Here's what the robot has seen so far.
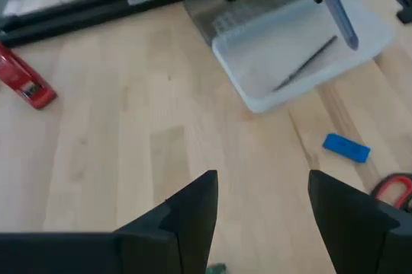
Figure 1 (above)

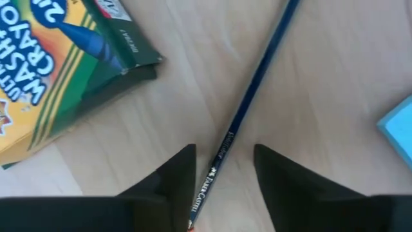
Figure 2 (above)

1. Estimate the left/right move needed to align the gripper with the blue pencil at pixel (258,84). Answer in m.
right by 0.014 metres
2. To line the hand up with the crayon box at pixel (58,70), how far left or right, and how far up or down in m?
left by 0.069 metres / up by 0.045 metres
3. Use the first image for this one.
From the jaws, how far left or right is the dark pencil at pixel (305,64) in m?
right by 0.078 metres
